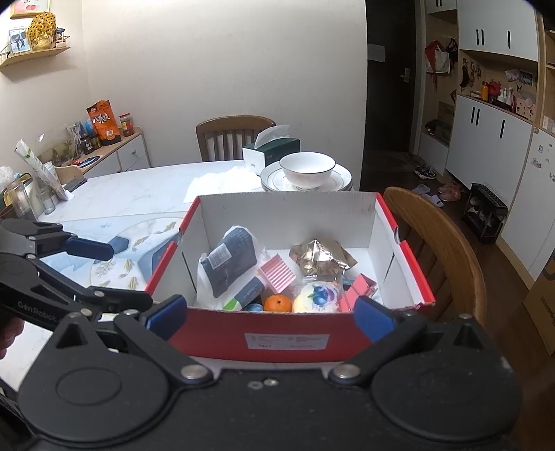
The camera is separated from the point at x=74, y=112 by 1012 mm.
Looking at the point at x=400, y=66 and the point at x=291, y=75, the one further back is the point at x=400, y=66.
Between the point at x=100, y=105 and the point at x=312, y=236, the object deeper in the scene is the point at x=100, y=105.
Of the point at x=419, y=80 and the point at x=306, y=31, the one nearer the lens is the point at x=306, y=31.
Between the point at x=419, y=80 and the point at x=74, y=112, the distance is 3232 mm.
The estimated distance from the point at x=306, y=31 to the point at x=100, y=105 is 1128 mm.
